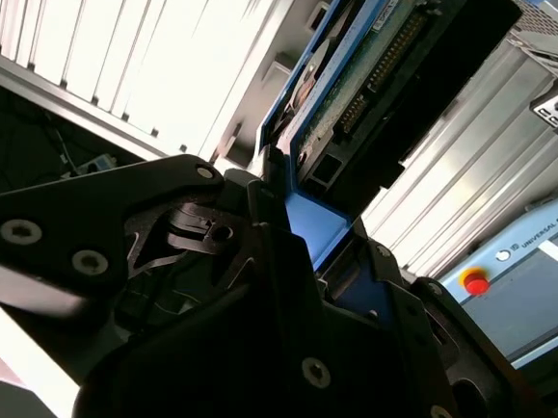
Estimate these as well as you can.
Please determine how far apart the red button at (474, 284) and pixel (489, 217) are.
[A] 0.156 m
[B] 0.093 m

B

Depth reading at pixel (489, 217)?
[A] 0.055 m
[B] 0.516 m
[C] 0.245 m
[D] 0.116 m

B

Depth ordering question: pixel (254, 189) in front of pixel (19, 89) relative to the camera?
[A] Yes
[B] No

A

What's the z-distance of the red button at (474, 284) from the camera?
[A] 0.795 m
[B] 0.321 m
[C] 0.505 m
[D] 1.251 m

C

Need depth of pixel (536, 189) from the camera.
[A] 0.103 m
[B] 0.491 m
[C] 0.225 m

B

I want to know how far pixel (246, 109) is from the camera.
[A] 0.211 m
[B] 0.454 m
[C] 0.979 m

B

Compute the depth of pixel (38, 22) in camera coordinates.
[A] 0.598 m
[B] 0.422 m

B

